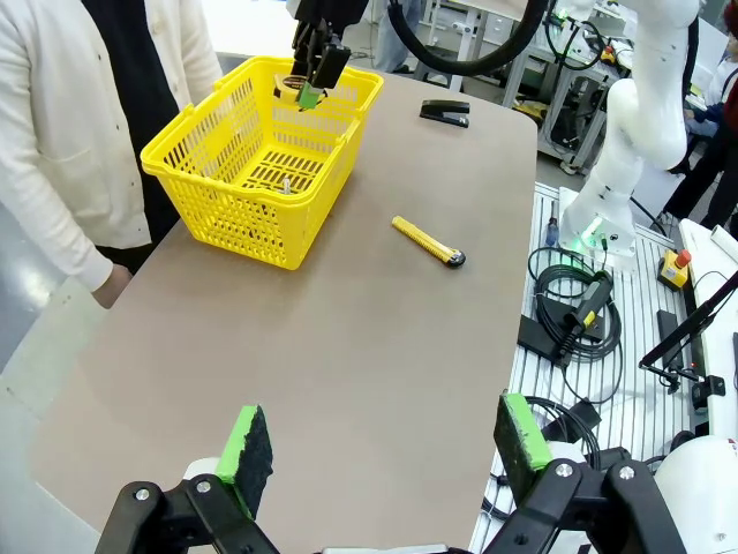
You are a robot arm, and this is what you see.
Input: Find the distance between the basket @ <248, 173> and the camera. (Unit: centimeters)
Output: I'd say 75.5 centimeters.
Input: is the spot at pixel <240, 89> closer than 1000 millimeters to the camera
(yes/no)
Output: yes
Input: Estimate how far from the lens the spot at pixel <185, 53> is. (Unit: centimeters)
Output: 69.2 centimeters or so.
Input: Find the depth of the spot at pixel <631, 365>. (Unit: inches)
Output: Somewhere near 29.8 inches.
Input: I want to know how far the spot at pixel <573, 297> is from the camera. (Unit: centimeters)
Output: It's about 84.6 centimeters away.
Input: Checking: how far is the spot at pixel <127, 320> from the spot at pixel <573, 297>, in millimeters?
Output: About 868 millimeters, straight-line.
